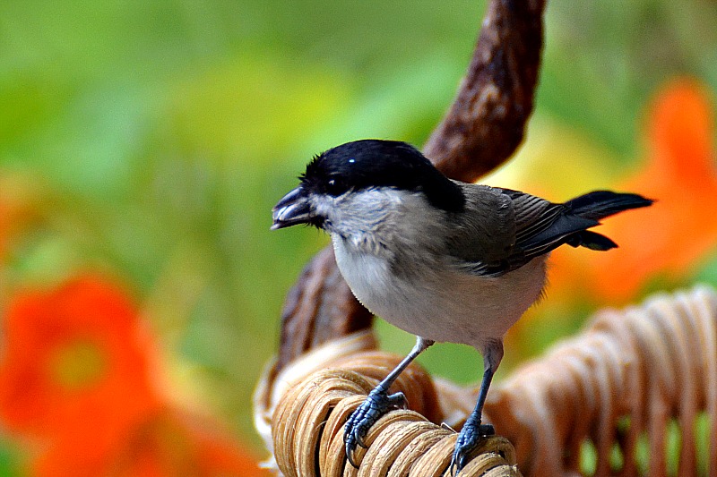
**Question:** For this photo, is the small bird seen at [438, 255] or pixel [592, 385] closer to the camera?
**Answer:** The small bird seen at [438, 255].

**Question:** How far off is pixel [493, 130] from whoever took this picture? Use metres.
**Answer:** About 0.427 metres.

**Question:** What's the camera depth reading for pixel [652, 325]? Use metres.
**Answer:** About 0.478 metres.

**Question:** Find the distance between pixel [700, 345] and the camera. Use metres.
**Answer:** About 0.476 metres.

